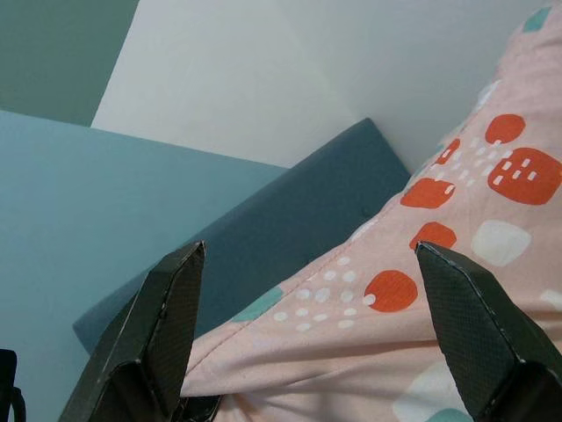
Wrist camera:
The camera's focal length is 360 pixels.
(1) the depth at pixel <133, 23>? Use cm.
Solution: Looks like 69.3 cm.
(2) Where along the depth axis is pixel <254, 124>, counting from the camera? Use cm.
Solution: 87.8 cm from the camera.
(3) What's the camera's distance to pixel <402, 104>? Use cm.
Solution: Pixel <402, 104> sits about 86.5 cm away.
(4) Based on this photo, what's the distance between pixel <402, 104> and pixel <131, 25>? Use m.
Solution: Approximately 0.623 m.
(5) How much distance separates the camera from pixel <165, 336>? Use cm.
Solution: I'd estimate 7.6 cm.
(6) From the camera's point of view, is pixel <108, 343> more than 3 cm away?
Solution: Yes
